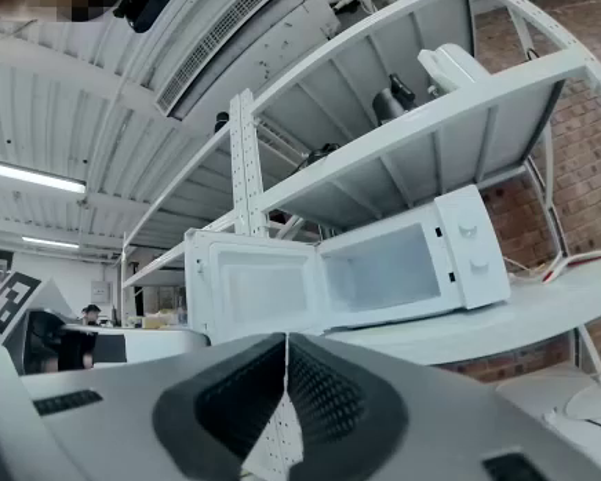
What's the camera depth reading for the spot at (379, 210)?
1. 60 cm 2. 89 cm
2

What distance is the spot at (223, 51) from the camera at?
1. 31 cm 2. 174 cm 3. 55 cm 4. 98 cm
4

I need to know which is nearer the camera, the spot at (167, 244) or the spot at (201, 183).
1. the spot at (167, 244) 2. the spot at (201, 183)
2

